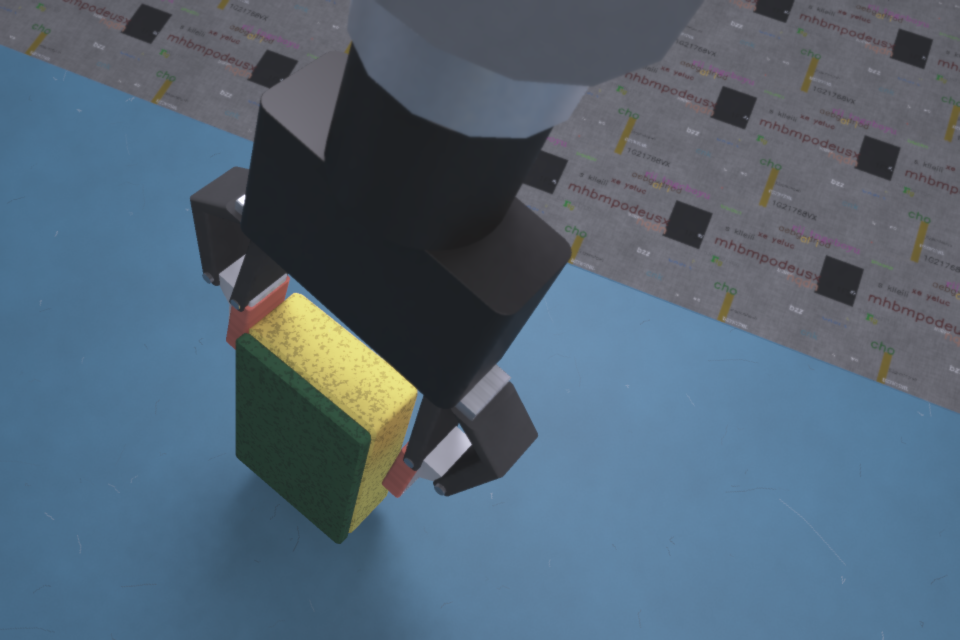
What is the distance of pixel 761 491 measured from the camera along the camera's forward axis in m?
0.484

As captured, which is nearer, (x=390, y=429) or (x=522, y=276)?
(x=522, y=276)

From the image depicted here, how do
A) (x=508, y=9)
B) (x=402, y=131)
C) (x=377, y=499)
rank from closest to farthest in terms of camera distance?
(x=508, y=9) < (x=402, y=131) < (x=377, y=499)

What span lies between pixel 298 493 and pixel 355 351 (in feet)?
0.291

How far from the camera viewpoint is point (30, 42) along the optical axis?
1.672 metres

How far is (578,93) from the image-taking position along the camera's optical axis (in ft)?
0.721

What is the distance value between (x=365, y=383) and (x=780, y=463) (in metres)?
0.228

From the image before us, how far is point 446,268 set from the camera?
26.4 cm

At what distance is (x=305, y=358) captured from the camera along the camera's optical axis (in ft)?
1.249

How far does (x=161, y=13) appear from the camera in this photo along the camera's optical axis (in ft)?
5.586

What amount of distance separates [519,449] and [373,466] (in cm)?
8.9

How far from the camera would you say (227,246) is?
36.6cm

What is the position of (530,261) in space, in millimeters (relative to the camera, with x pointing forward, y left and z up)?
(274, -14, 16)

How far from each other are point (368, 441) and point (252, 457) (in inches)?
3.98

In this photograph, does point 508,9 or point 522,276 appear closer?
point 508,9

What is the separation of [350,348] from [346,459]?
4.3 cm

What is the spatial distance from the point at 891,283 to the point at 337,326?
1314 millimetres

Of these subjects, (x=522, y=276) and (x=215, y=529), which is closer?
(x=522, y=276)

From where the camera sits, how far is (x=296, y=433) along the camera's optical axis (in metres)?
0.398

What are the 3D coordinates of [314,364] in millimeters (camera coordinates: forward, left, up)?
(380, 64, -17)

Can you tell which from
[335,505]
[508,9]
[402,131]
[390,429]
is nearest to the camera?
[508,9]

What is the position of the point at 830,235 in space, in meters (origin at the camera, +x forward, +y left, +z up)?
(1.544, -0.549, 0.132)

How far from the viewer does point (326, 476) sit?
1.332 feet
